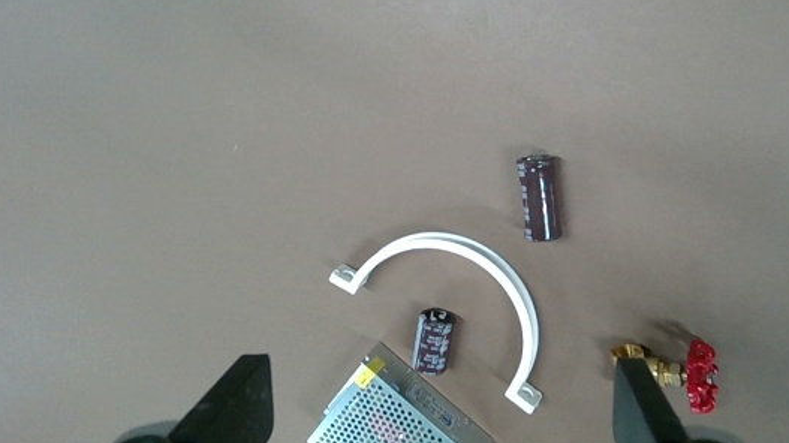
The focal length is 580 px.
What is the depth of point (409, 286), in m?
0.49
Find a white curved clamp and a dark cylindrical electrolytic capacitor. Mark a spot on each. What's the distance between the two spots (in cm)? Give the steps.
White curved clamp: at (523, 394), depth ~ 46.4 cm
Dark cylindrical electrolytic capacitor: at (536, 169), depth ~ 42.5 cm
Offset across the image ~ 18.0 cm
Depth offset = 46.4 - 42.5 = 3.9 cm
Distance = sqrt(offset across the image**2 + depth offset**2) = sqrt(18.0**2 + 3.9**2) = 18.4 cm
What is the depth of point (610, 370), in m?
0.46
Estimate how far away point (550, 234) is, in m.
0.43
